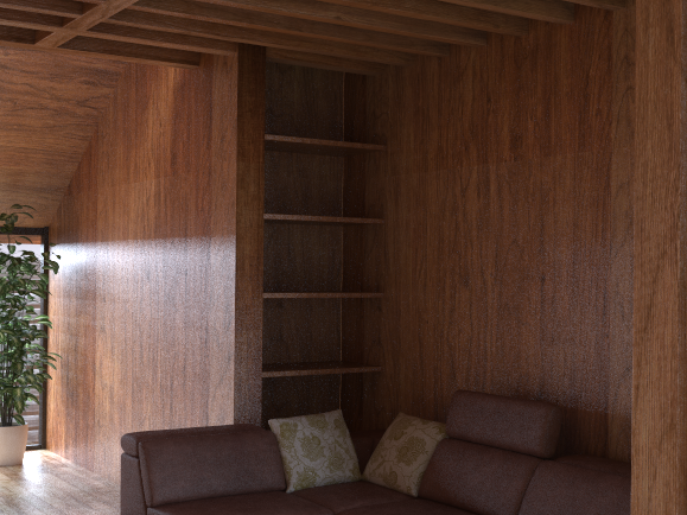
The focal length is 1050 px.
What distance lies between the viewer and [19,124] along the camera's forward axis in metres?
6.47

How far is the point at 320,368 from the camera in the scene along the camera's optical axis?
17.2 feet

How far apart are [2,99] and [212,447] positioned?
2.82m

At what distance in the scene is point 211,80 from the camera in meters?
5.22

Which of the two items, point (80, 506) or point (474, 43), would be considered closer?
point (474, 43)

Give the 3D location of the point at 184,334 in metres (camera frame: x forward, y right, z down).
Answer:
(5.46, -0.82, 0.39)

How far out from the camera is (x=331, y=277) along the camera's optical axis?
5726mm

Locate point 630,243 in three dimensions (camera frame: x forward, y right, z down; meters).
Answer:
(3.97, 1.10, -0.05)

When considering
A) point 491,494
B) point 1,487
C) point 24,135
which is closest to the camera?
point 491,494

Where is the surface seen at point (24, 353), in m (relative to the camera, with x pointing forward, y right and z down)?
(6.94, -2.07, 0.62)

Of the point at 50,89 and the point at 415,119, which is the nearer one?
the point at 415,119

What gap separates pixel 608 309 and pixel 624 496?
800 mm

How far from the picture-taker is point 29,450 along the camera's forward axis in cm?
743

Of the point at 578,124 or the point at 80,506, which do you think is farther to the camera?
the point at 80,506

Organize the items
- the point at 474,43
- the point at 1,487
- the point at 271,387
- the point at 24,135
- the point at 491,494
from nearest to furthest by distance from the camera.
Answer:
the point at 491,494 < the point at 474,43 < the point at 271,387 < the point at 1,487 < the point at 24,135

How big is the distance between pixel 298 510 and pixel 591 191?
173cm

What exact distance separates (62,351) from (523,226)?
3881mm

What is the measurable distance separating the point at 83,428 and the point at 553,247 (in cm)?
371

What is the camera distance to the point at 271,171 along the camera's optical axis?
5.54 m

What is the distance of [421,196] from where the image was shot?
5.13m

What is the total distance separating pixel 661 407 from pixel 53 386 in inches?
244

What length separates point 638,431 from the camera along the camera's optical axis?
1760mm

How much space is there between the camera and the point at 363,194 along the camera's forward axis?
558 cm
